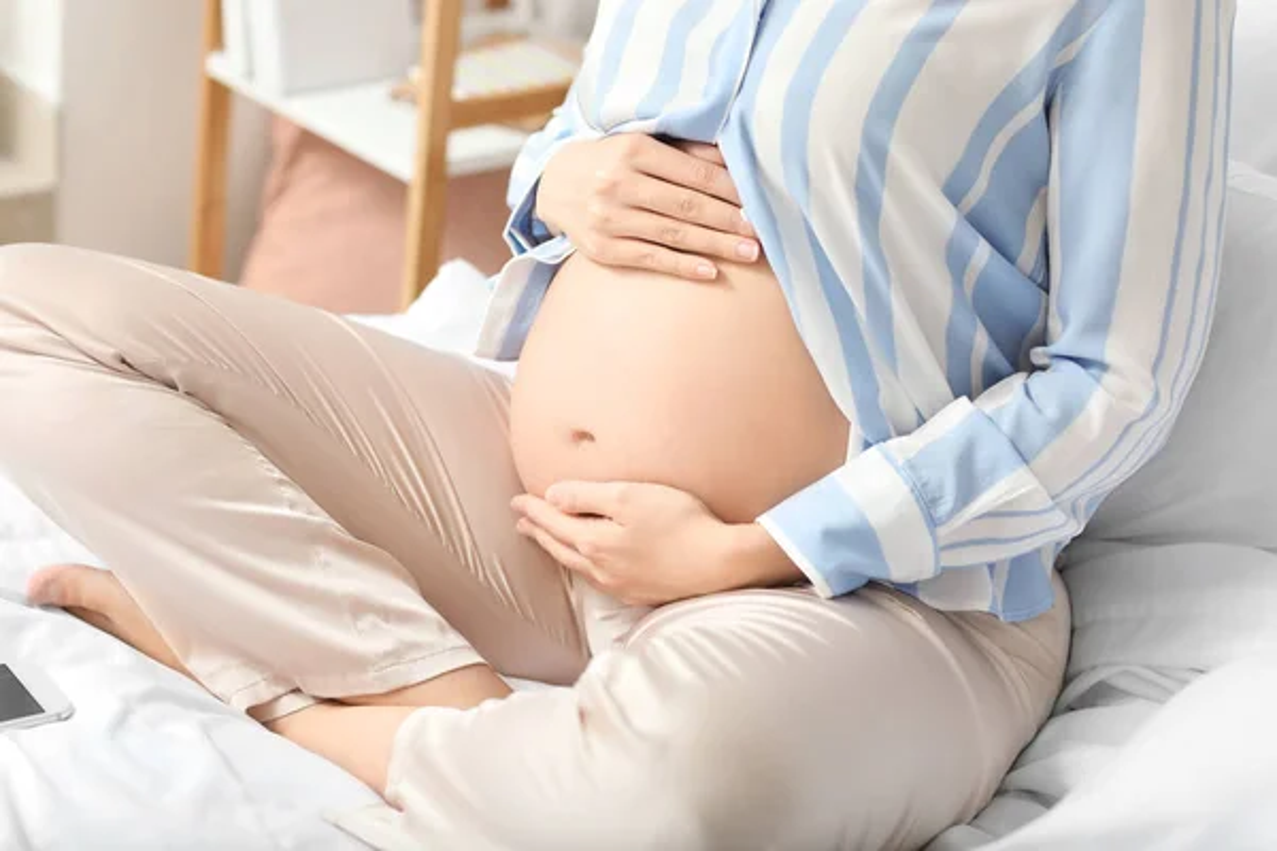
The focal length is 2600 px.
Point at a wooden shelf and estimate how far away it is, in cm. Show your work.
Location: (375, 126)
Endpoints: (209, 75), (511, 160)
Size in the image = √((511 - 209)² + (160 - 75)²) = 314 px
Real size ≈ 38.2 cm
Distance = focal length · real size / size in the image = 2600 · 38.2 / 314 = 316.3 cm
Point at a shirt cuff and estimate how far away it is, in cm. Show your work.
Location: (856, 528)
Endpoints: (765, 528), (933, 526)
Size in the image = √((933 - 765)² + (528 - 526)²) = 168 px
Real size ≈ 12.5 cm
Distance = focal length · real size / size in the image = 2600 · 12.5 / 168 = 193.5 cm
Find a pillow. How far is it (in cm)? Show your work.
Location: (356, 226)
Endpoints: (258, 226), (503, 226)
Size in the image = 503 - 258 = 245 px
Real size ≈ 31.8 cm
Distance = focal length · real size / size in the image = 2600 · 31.8 / 245 = 337.5 cm
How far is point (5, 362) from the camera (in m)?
2.03
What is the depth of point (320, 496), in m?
2.04
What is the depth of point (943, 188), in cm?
196.4
